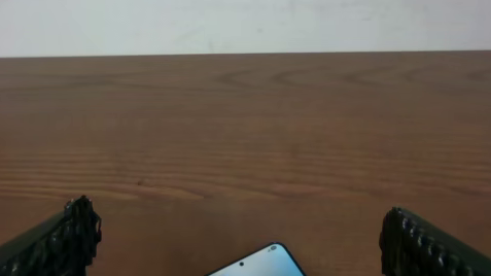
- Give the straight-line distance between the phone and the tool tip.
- 17.7 cm
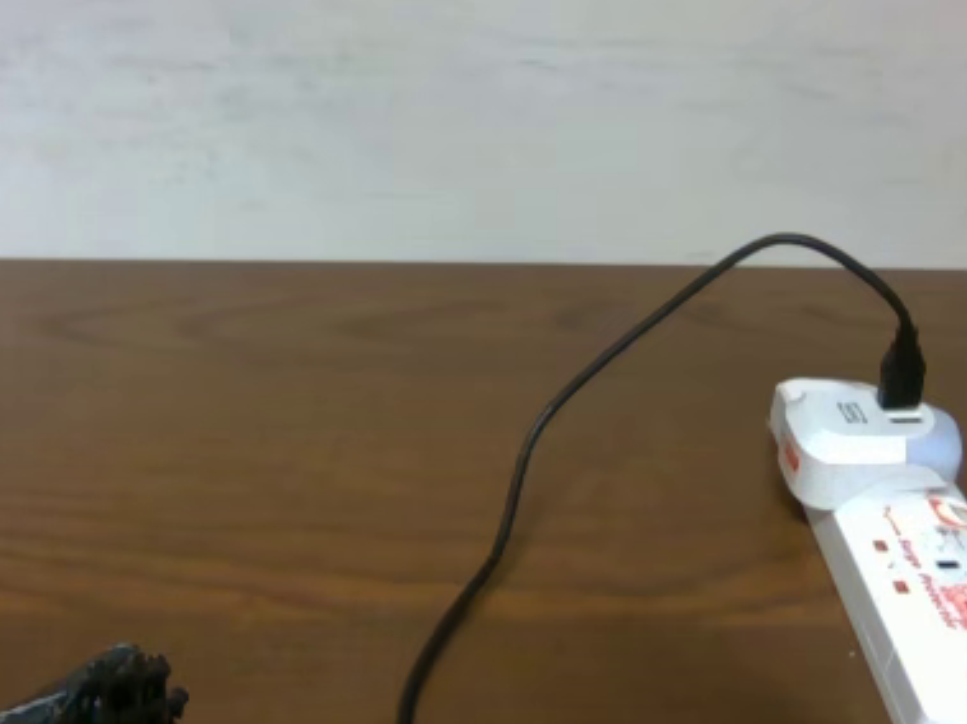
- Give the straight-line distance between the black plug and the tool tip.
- 29.0 cm
